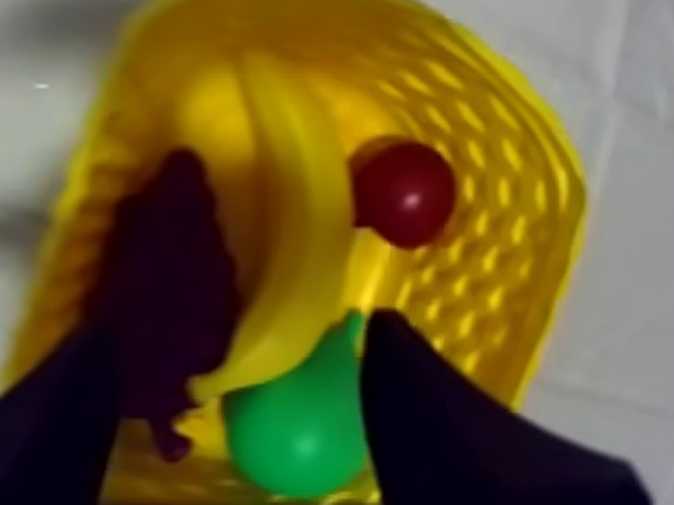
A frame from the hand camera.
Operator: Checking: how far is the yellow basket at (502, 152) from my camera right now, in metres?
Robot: 0.263 metres
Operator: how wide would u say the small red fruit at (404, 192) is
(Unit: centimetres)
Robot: 4.4 centimetres
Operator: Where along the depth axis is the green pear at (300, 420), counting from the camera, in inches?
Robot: 10.3 inches
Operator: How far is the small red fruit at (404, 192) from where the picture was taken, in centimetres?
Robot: 28.0 centimetres
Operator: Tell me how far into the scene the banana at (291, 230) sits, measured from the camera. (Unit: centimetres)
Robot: 27.4 centimetres
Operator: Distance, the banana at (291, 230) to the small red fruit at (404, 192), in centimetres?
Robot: 5.0 centimetres
